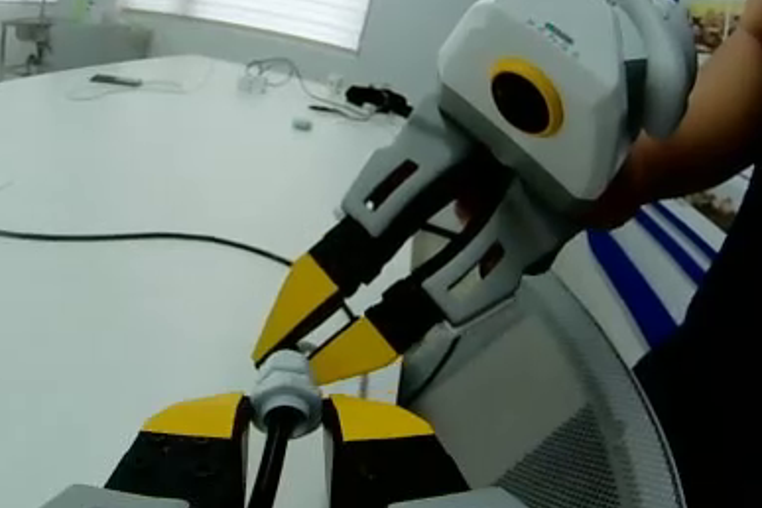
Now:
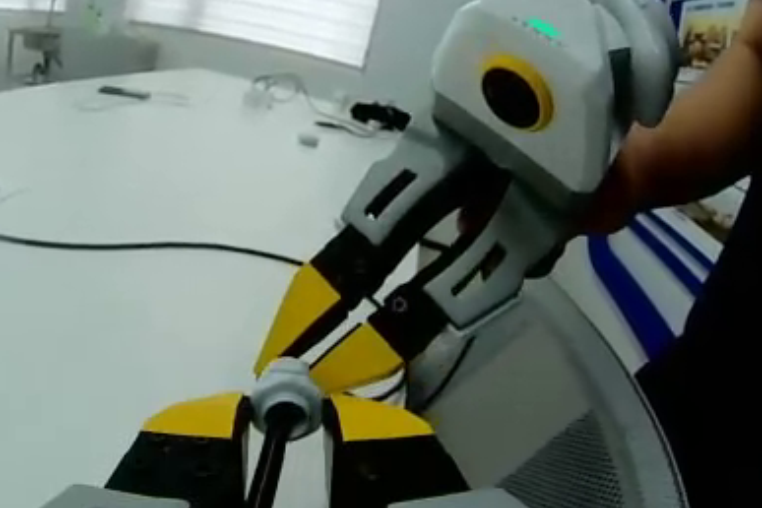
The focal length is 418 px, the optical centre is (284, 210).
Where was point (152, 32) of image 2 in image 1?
[145, 19]
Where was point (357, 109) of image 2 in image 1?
[352, 92]
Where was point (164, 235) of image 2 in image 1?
[155, 225]
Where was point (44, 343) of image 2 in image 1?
[34, 339]
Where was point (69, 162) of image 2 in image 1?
[60, 153]
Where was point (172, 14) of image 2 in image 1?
[164, 1]
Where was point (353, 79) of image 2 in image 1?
[347, 62]
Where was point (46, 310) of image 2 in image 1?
[36, 305]
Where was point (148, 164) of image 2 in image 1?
[140, 153]
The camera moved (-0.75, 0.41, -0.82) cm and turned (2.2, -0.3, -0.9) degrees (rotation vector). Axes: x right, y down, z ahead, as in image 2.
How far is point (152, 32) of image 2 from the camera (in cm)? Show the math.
Same point in image 1: (145, 19)
Lens distortion: too large to triangulate
Depth by eye ≈ 271.8 cm
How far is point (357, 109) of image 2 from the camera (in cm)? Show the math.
Same point in image 1: (352, 92)
Lens distortion: small
Corrected for the turn = (352, 92) rotated by (-2.2, 0.3, 0.9) degrees = (355, 110)
Shift in x = 355 - 357 = -2 px, too small to triangulate
Depth by eye ≈ 168.4 cm
